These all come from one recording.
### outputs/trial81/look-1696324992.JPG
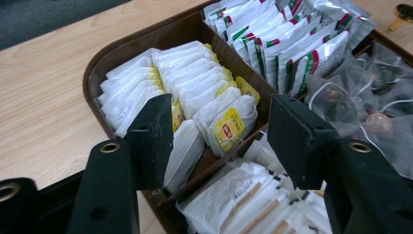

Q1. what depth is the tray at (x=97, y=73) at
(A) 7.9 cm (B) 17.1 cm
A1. B

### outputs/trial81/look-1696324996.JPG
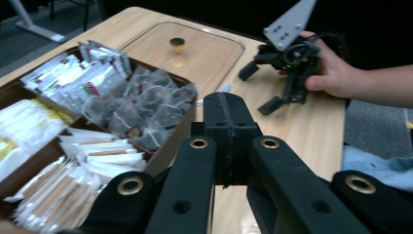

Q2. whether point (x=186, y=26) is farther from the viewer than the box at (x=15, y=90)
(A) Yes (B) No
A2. A

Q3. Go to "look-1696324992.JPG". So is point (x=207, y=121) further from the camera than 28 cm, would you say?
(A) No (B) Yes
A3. A

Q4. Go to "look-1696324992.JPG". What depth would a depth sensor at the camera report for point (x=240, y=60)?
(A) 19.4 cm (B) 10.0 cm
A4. A

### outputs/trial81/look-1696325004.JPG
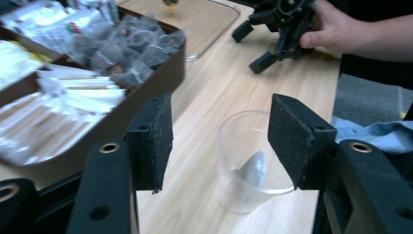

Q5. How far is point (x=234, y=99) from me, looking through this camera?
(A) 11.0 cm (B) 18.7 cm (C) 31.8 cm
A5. C

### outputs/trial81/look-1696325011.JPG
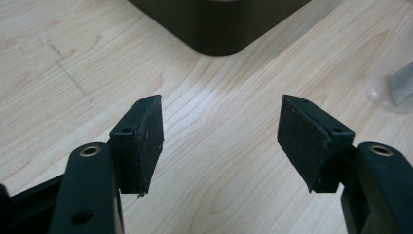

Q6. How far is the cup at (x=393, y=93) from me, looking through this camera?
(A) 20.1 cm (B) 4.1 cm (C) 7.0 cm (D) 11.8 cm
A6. A

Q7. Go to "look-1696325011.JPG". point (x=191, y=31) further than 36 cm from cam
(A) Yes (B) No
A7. B

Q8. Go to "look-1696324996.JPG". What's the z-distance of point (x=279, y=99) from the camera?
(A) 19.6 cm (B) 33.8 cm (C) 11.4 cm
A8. B

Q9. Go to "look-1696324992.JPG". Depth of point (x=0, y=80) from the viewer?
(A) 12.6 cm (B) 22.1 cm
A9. B

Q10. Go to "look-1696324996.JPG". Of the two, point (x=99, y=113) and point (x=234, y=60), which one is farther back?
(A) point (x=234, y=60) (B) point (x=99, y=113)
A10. A

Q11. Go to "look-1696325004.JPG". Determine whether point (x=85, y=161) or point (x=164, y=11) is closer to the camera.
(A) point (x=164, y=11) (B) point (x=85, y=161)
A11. B

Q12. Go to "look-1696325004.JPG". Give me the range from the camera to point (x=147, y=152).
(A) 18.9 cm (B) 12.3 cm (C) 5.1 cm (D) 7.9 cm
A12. D

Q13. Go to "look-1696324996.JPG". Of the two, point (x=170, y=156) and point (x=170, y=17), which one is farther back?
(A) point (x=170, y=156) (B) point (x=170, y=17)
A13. B

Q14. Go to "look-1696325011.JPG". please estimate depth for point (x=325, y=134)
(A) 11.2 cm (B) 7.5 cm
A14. B

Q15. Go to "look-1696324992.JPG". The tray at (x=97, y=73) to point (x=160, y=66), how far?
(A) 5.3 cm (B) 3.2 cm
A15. A

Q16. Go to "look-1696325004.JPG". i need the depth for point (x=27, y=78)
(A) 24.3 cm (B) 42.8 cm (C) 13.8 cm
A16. A

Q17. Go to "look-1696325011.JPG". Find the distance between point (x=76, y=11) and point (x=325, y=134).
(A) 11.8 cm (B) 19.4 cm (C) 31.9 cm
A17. C

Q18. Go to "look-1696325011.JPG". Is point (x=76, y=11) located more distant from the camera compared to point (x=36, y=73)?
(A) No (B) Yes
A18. B

